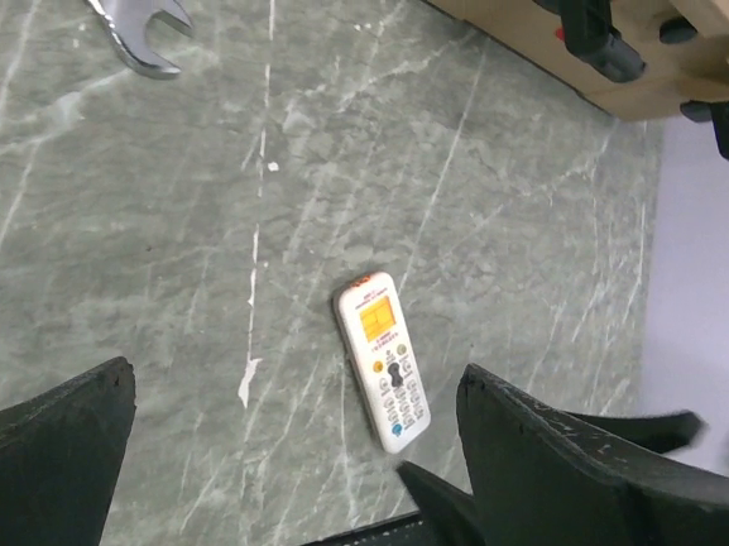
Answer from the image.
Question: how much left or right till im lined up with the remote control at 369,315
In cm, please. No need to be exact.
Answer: Taken left-right from the claw, the remote control at 369,315 is located 4 centimetres to the right.

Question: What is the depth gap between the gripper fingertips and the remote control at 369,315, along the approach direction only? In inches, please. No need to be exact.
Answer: Depth-wise, along the approach, the remote control at 369,315 lies in front of the fingers by 6 inches.

